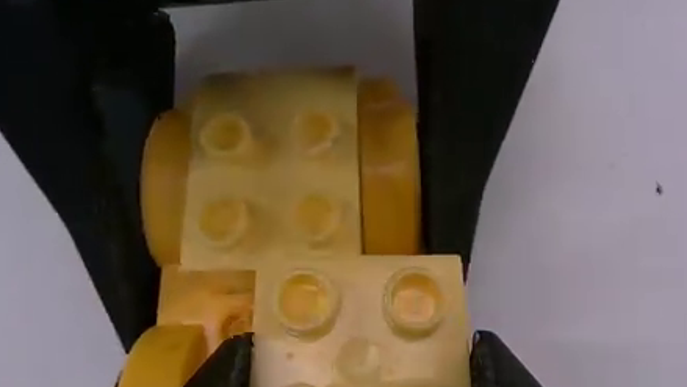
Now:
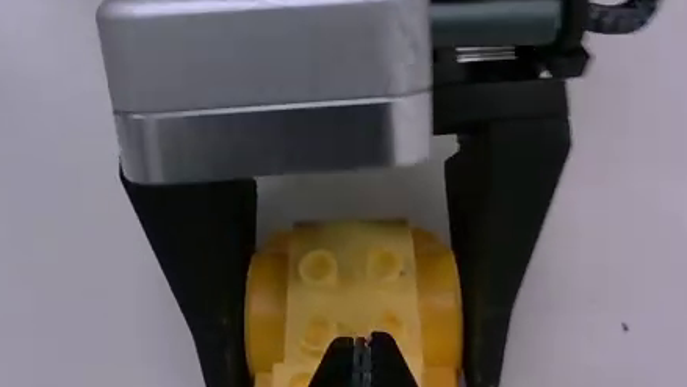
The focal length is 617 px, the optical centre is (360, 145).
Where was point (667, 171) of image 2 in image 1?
out of view
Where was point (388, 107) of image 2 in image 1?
moved
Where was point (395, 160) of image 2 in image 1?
moved
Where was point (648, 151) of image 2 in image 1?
out of view
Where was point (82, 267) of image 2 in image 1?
out of view
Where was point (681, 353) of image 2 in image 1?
out of view
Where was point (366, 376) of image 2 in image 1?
on the gripper
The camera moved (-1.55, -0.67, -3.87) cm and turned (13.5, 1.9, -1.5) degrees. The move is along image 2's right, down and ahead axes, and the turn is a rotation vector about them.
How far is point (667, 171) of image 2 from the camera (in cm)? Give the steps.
In image 1: out of view, so can't triangulate
Estimated depth ≈ 22.4 cm
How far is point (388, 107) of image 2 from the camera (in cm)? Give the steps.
In image 1: it moved, so can't triangulate
Estimated depth ≈ 10.0 cm
